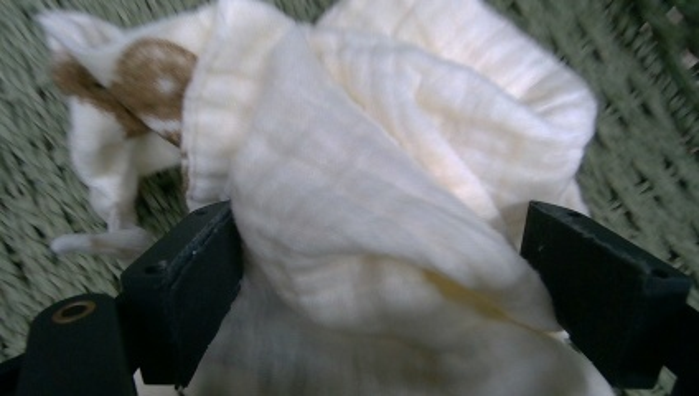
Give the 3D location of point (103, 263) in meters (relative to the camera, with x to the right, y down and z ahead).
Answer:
(-0.067, 0.018, 0.097)

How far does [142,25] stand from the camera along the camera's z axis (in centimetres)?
10.1

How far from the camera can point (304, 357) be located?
9.7 centimetres

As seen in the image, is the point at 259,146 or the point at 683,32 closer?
the point at 259,146

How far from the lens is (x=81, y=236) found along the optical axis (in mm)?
96

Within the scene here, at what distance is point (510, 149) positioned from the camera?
0.097 metres

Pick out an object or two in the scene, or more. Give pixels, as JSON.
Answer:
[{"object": "cloth", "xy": [371, 190]}]

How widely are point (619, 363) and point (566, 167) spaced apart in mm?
50

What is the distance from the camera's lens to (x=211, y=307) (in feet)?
0.259

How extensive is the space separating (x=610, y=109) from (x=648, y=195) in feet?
0.105

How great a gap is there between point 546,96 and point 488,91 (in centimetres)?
1.8

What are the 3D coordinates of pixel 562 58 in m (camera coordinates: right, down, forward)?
(0.068, -0.044, 0.113)

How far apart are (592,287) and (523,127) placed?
0.043 metres

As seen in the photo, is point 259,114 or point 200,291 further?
point 259,114

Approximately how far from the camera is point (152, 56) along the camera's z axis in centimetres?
9.5

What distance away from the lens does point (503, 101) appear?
0.094 metres

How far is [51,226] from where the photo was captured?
0.377 ft
